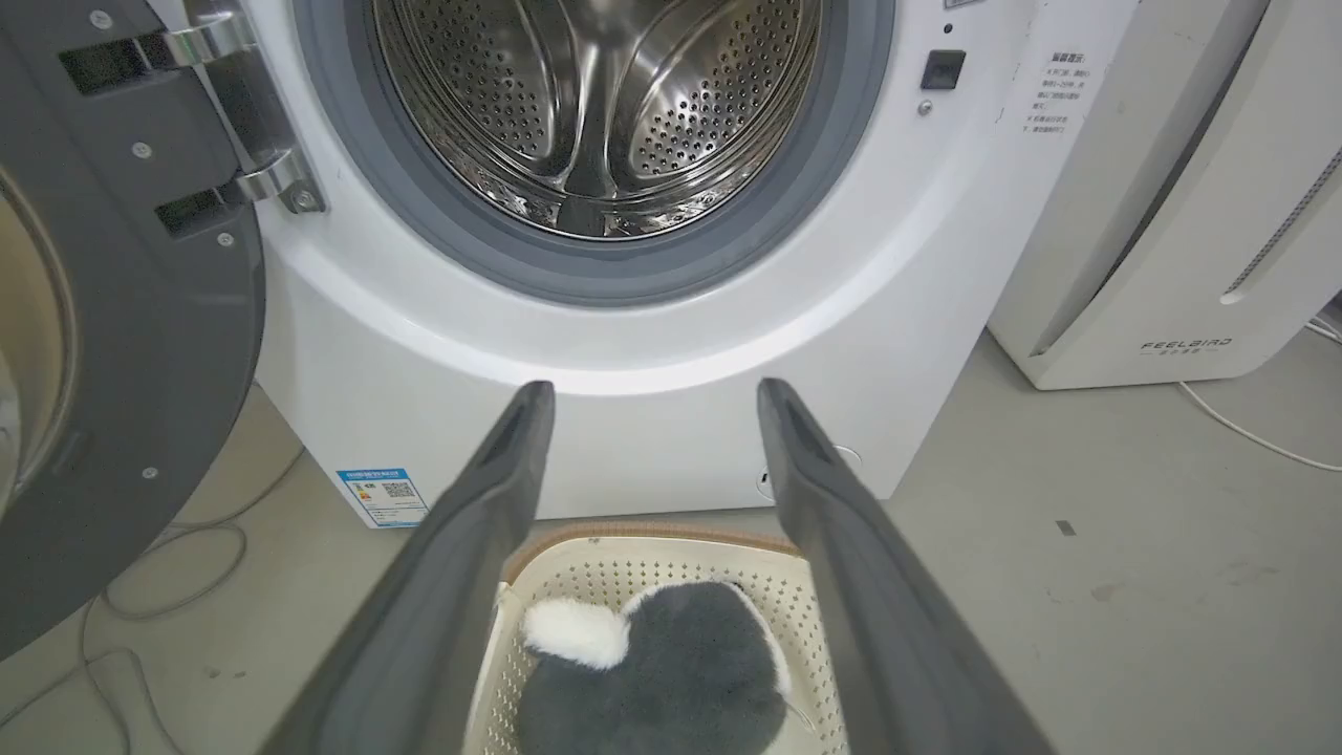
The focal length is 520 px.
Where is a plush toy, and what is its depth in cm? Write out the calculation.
Position in the image: (661, 682)
Opposite edges: (534, 666), (787, 666)
Apparent size = 787 - 534 = 253 px
Real size ≈ 20.2 cm
Distance = focal length × real size / apparent size = 520 × 20.2 / 253 = 41.5 cm
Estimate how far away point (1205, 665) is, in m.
0.483
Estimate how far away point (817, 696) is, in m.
0.453
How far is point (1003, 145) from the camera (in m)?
0.318
